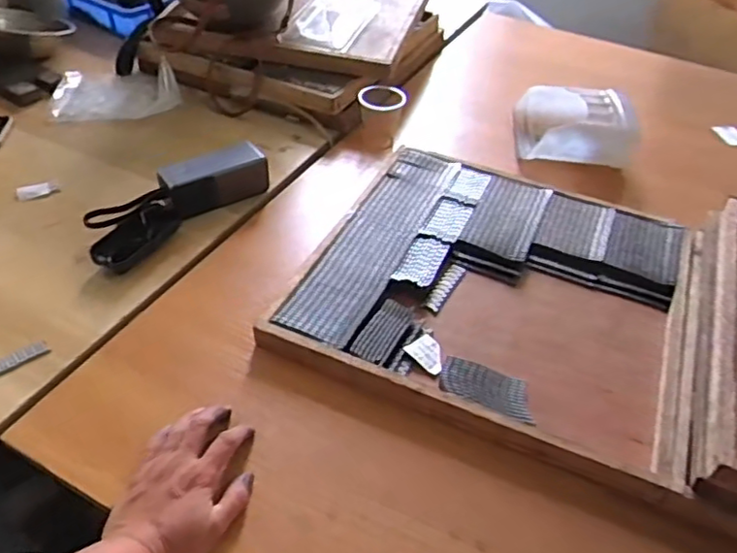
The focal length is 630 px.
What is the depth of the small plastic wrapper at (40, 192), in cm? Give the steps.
Endpoints: (15, 195), (59, 187)
Real size: about 5.7 cm
Size in pixels = sqrt((59 - 15)^2 + (195 - 187)^2) = 45 px
Depth = focal length * real size / size in pixels = 630 * 5.7 / 45 = 79.8 cm
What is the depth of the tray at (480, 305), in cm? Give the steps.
Endpoints: (256, 324), (688, 496)
Real size: about 52.3 cm
Size in pixels = sqrt((688 - 256)^2 + (496 - 324)^2) = 465 px
Depth = focal length * real size / size in pixels = 630 * 52.3 / 465 = 70.9 cm
